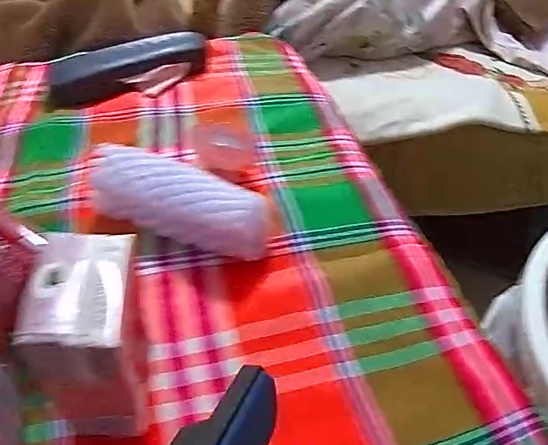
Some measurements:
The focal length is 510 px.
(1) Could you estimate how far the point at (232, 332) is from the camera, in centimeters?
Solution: 24.2
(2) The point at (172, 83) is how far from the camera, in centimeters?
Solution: 42.1
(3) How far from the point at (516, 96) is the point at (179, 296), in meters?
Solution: 0.654
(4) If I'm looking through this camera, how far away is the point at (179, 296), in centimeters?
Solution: 25.7
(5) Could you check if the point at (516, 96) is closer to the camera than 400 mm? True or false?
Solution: false
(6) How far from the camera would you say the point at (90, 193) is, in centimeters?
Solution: 31.3
